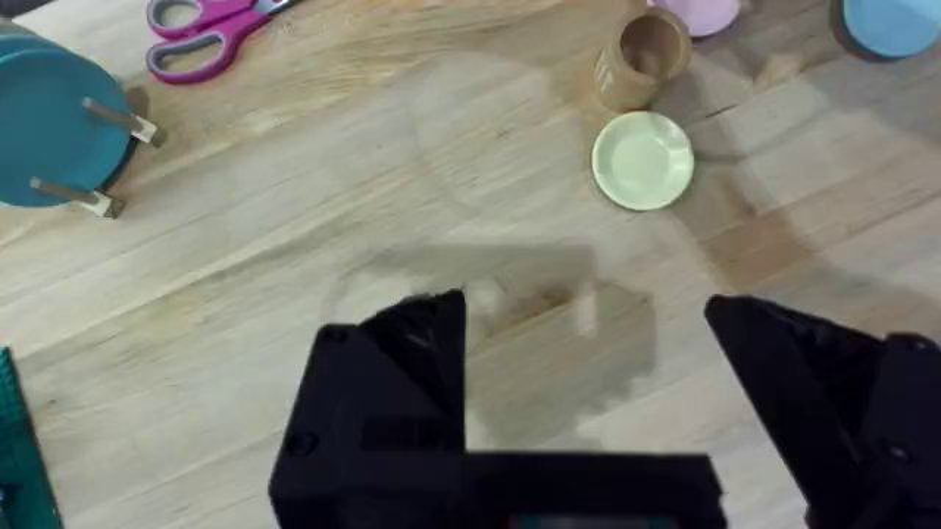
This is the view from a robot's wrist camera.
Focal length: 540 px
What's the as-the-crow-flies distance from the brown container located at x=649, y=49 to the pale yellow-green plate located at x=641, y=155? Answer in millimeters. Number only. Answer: 78
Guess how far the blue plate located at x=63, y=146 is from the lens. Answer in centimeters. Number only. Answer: 38.6
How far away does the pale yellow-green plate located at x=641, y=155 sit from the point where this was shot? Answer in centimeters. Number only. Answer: 42.6
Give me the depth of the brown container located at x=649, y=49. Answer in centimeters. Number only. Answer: 40.0
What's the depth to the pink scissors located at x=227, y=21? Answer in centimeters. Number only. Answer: 43.4
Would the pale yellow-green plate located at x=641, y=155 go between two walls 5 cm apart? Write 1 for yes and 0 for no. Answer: 0
